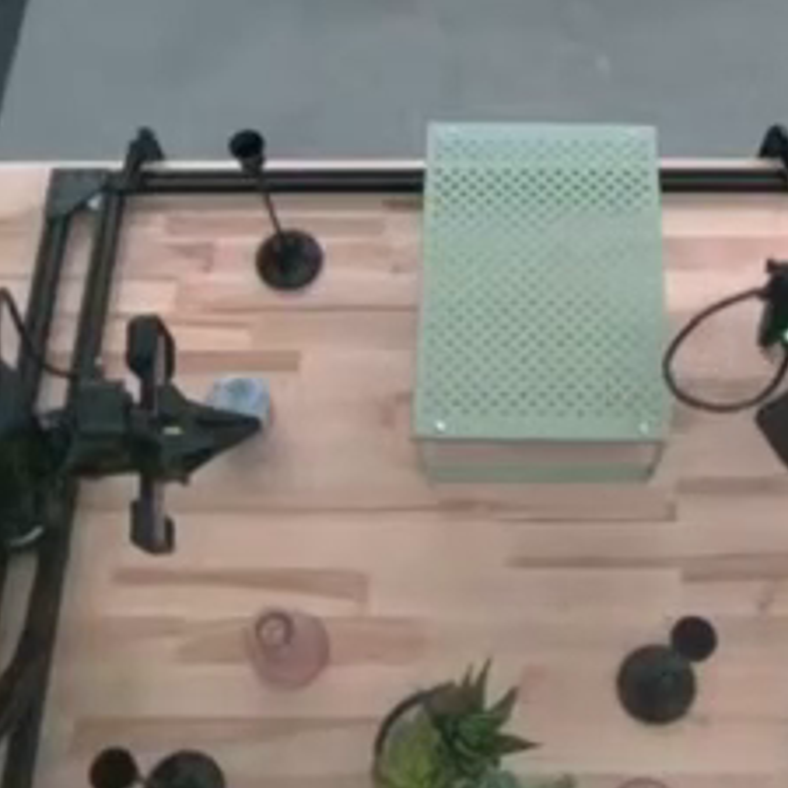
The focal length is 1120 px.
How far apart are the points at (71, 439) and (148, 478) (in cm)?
6.5
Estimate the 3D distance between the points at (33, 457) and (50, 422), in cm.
2.9
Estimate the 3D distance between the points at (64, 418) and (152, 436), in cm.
6.7
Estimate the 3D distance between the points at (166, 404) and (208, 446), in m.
0.046
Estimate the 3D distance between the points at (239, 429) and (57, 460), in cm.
13.9
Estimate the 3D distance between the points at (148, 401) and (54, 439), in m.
0.075
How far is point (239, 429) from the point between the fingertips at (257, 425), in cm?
1.5
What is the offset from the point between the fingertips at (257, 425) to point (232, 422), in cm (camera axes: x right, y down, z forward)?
-1.8, -0.3, -0.8
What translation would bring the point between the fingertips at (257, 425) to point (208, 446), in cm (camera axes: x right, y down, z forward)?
-3.4, 1.5, -1.9
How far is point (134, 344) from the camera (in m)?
0.885
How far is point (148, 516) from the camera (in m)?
0.835
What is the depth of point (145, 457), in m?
0.861
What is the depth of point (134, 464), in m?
0.868
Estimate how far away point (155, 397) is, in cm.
89.1
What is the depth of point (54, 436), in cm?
85.8
